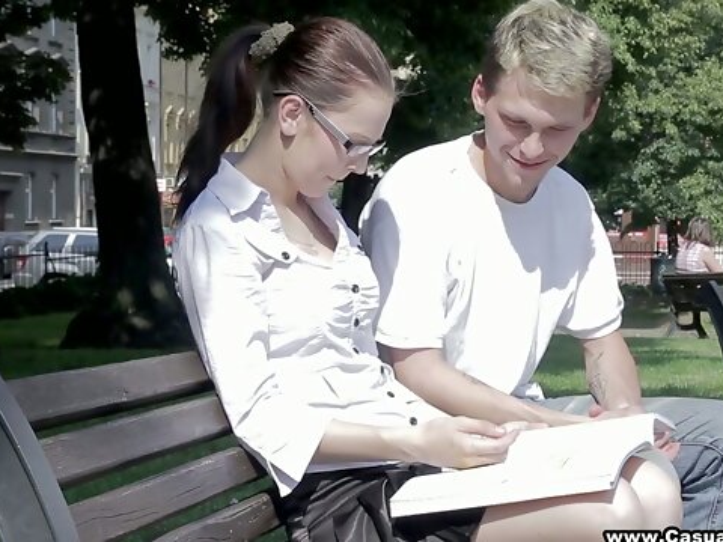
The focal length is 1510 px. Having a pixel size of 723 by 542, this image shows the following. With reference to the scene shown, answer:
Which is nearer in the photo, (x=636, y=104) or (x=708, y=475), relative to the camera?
(x=708, y=475)

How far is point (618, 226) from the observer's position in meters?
41.6

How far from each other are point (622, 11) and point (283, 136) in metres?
26.6

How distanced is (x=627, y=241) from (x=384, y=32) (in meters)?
40.7

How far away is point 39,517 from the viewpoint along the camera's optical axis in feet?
7.19

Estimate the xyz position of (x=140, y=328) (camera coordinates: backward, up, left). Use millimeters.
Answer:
(-16141, -618, 2350)

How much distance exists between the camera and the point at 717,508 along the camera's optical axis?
10.8 ft

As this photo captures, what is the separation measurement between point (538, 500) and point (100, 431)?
77 cm

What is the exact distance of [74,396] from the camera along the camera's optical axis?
2.48m

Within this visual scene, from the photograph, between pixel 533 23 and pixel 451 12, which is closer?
pixel 533 23

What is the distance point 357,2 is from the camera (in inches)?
437

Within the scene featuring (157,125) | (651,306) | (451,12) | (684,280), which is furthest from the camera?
(157,125)

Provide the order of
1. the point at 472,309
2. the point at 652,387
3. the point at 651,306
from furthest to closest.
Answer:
the point at 651,306, the point at 652,387, the point at 472,309

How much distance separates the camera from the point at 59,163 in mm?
58061

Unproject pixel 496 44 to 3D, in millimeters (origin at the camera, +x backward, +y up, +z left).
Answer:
(-3383, 508, -302)

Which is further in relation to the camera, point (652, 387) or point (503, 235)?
point (652, 387)

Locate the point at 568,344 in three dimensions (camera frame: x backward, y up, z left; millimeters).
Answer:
(-15973, -773, -2191)

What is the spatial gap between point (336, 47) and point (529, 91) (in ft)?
1.63

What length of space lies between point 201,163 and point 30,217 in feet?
179

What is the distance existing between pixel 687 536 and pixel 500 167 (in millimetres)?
1052

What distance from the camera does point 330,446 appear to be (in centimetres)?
282

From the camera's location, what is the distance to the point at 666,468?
2.80 metres

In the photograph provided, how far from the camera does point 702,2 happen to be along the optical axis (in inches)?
1247
